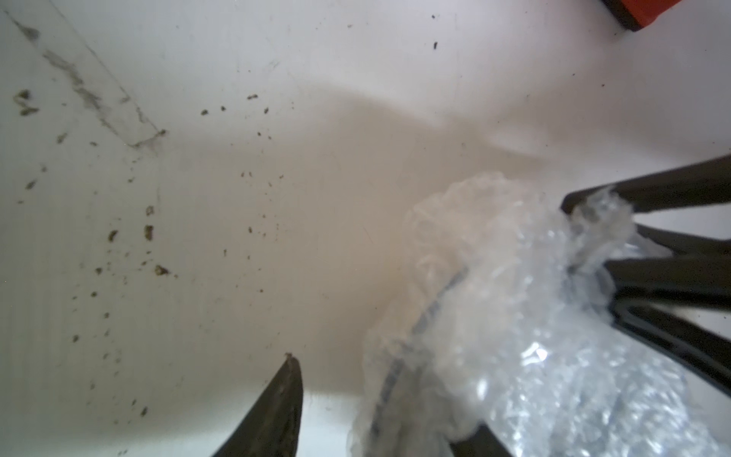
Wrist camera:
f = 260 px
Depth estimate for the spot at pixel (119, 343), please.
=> ~0.089 metres.
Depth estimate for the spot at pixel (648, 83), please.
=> ~0.179 metres.
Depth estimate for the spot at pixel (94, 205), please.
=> ~0.085 metres.
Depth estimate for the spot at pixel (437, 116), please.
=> ~0.123 metres.
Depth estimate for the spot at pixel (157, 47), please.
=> ~0.089 metres.
